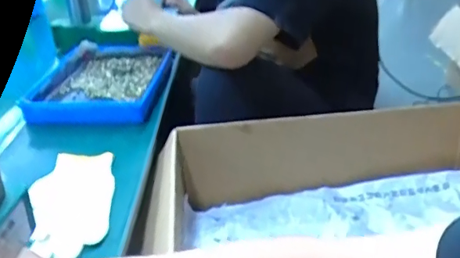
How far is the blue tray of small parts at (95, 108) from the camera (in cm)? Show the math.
Edge pixels: (19, 100), (156, 101)
Actual size ≈ 29.6 cm
Size in the image = √((156 − 19)² + (101 − 100)²) = 137 px
Focal length ≈ 470 px
Distance = focal length × actual size / size in the image = 470 × 29.6 / 137 = 101.5 cm
